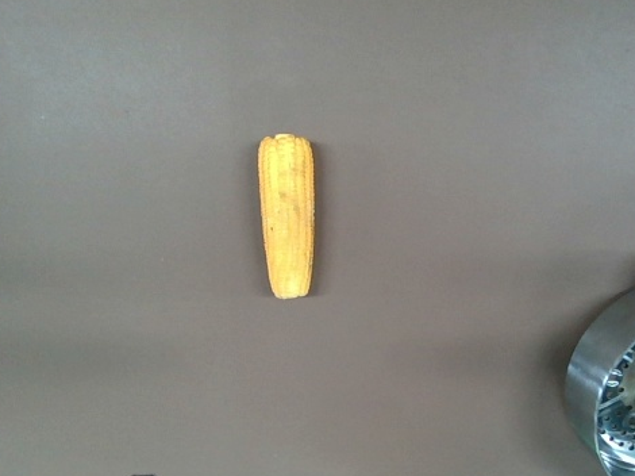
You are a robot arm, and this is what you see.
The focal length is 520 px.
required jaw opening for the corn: 48 mm
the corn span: 152 mm
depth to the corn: 472 mm
